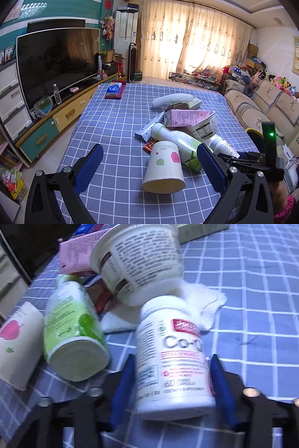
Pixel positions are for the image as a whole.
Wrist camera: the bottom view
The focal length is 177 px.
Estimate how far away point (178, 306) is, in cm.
11.9
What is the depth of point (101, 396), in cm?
7.2
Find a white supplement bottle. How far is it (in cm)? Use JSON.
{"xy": [172, 357], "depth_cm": 9.4}
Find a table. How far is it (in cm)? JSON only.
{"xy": [289, 300], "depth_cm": 15.1}
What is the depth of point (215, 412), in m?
0.11
